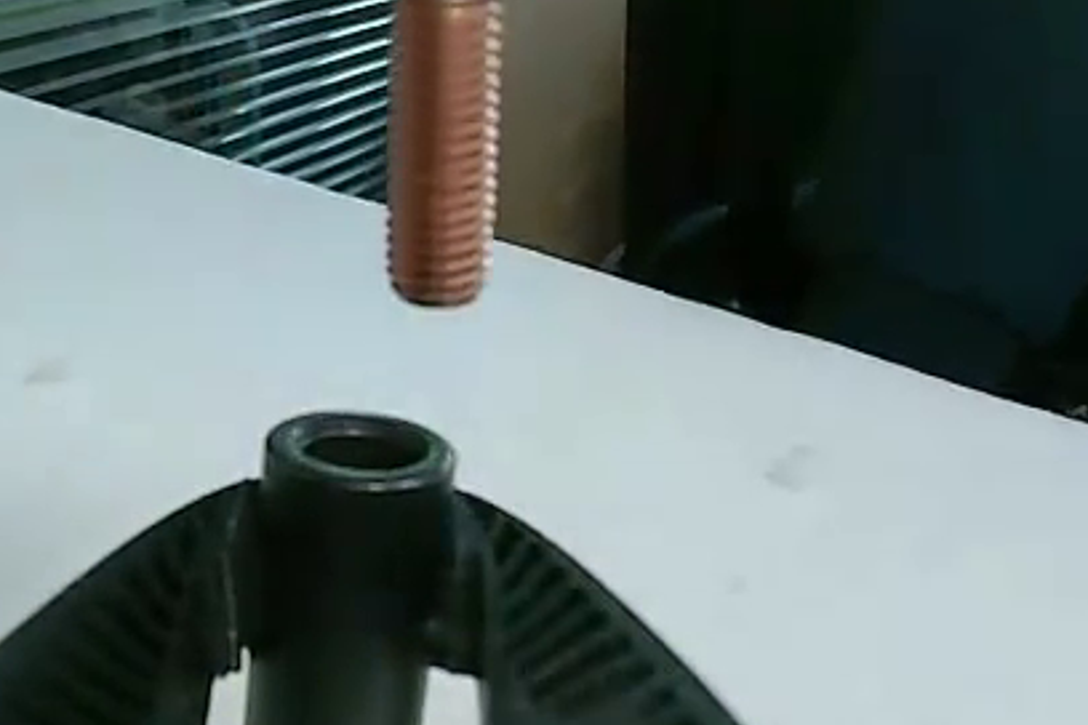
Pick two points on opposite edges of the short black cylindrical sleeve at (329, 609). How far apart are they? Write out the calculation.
Actual size ≈ 1.6 cm
Opposite edges: (263, 603), (427, 618)
Size in pixels = sqrt((427 - 263)^2 + (618 - 603)^2) = 165 px
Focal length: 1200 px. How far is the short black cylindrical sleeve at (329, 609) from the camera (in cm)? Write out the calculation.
Distance from the camera = focal length * actual size / size in pixels = 1200 * 1.6 / 165 = 11.6 cm
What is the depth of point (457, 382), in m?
0.419
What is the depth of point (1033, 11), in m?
0.489
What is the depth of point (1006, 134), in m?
0.499
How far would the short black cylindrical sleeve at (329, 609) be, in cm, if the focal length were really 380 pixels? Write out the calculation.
Distance from the camera = focal length * actual size / size in pixels = 380 * 1.6 / 165 = 3.7 cm
